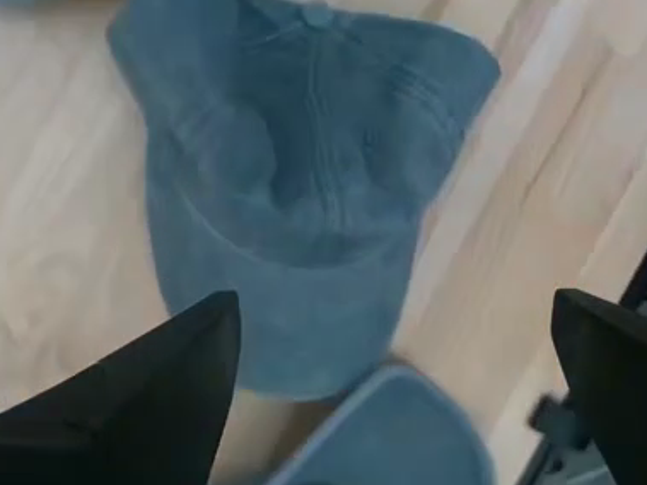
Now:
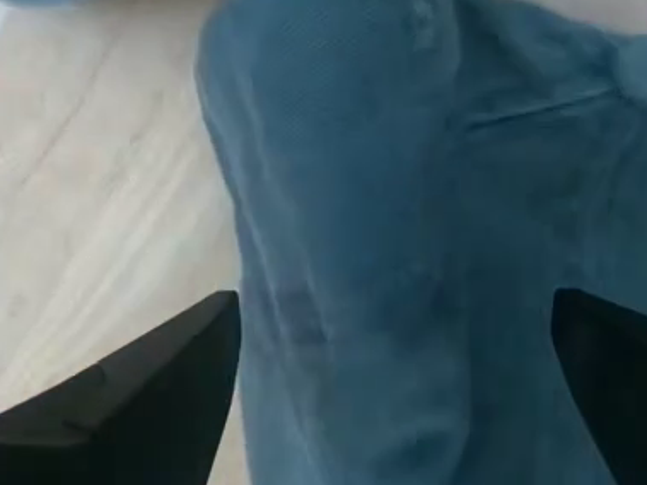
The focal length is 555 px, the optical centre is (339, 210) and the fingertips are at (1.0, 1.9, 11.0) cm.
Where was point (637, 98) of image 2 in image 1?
[314, 26]
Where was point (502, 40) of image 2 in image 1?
[253, 6]
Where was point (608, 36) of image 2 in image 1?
[296, 3]
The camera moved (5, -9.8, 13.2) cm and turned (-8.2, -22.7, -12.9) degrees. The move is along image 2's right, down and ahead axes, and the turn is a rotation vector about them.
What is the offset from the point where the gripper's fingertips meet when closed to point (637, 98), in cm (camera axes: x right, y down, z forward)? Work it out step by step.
In image 1: (314, 26)
Lens distortion: small
Corrected for the turn = (314, 26) rotated by (8.2, 22.7, 12.9) degrees = (607, -61)
Disparity in y = -61 − 98 = -159 px
Pixels from centre = -61 − 210 = -271 px
Depth = (focal length × move down − pixels from centre × move ahead) ÷ disparity = (555 × (-9.8) − (-271) × 13.2) ÷ (-159) = (-5439 − (-3577.2)) ÷ (-159) = -1861.8 ÷ (-159) = 11.7 cm
Right of the camera = (x − centre x) × depth ÷ focal length = (637 − 339) × 11.7 ÷ 555 = 6.3 cm
Down from the camera = (y − centre y) × depth ÷ focal length = (98 − 210) × 11.7 ÷ 555 = -2.4 cm
Offset = (right, down, depth) − fingertips = (6.3, -2.4, 11.7) − (1.0, 1.9, 11.0) = (5.3, -4.3, 0.7) cm
Between the fingers? no
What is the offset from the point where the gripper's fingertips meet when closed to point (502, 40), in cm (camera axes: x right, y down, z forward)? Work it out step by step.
In image 1: (253, 6)
Lens distortion: small
Corrected for the turn = (253, 6) rotated by (8.2, 22.7, 12.9) degrees = (540, -89)
Disparity in y = -89 − 40 = -129 px
Pixels from centre = -89 − 210 = -299 px
Depth = (focal length × move down − pixels from centre × move ahead) ÷ disparity = (555 × (-9.8) − (-299) × 13.2) ÷ (-129) = (-5439 − (-3946.8)) ÷ (-129) = -1492.2 ÷ (-129) = 11.6 cm
Right of the camera = (x − centre x) × depth ÷ focal length = (502 − 339) × 11.6 ÷ 555 = 3.4 cm
Down from the camera = (y − centre y) × depth ÷ focal length = (40 − 210) × 11.6 ÷ 555 = -3.6 cm
Offset = (right, down, depth) − fingertips = (3.4, -3.6, 11.6) − (1.0, 1.9, 11.0) = (2.4, -5.5, 0.6) cm
Between the fingers? no
